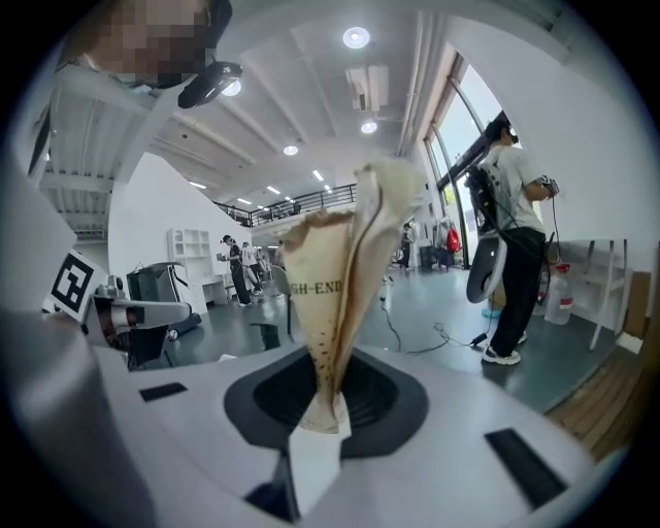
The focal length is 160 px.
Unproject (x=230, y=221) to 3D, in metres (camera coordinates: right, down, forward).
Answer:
(-3.240, -1.366, 4.317)

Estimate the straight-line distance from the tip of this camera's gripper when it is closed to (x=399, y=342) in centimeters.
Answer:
141.2

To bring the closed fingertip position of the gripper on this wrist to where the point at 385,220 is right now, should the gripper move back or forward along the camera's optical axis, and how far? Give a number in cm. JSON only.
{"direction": "back", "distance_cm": 3.9}

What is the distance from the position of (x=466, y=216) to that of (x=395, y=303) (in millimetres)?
3335

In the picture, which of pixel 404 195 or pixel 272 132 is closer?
pixel 404 195

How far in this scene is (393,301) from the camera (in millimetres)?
2293

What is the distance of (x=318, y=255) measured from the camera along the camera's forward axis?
77 mm

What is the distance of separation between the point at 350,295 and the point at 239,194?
947.9 cm

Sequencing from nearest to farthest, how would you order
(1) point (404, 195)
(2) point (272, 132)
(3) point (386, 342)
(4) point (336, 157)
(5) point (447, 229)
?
(1) point (404, 195), (3) point (386, 342), (5) point (447, 229), (2) point (272, 132), (4) point (336, 157)

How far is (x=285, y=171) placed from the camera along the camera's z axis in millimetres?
6685

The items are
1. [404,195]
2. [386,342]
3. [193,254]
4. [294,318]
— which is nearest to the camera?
[404,195]

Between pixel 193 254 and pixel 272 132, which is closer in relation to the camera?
pixel 193 254

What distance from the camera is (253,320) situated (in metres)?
2.353

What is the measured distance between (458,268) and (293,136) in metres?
7.998

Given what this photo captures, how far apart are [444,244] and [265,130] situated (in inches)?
304.29

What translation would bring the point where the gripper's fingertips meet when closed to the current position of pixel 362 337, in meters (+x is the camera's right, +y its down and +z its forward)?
(0.302, 0.670, 1.313)

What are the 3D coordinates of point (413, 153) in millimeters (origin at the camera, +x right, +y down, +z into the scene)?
(3264, -4498, 5059)

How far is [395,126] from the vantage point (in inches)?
184.09

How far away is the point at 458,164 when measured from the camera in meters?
2.862

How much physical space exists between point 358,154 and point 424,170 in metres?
2.997

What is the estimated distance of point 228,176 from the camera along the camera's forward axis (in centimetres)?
678.2

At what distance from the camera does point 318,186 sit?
8176 millimetres

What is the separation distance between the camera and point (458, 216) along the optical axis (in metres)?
3.607

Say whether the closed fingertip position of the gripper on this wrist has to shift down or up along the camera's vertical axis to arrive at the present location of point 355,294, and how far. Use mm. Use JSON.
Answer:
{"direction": "up", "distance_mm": 38}

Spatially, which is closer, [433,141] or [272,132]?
[433,141]

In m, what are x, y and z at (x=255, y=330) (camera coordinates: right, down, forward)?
(-1.092, 0.942, 1.963)

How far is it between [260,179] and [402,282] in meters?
7.858
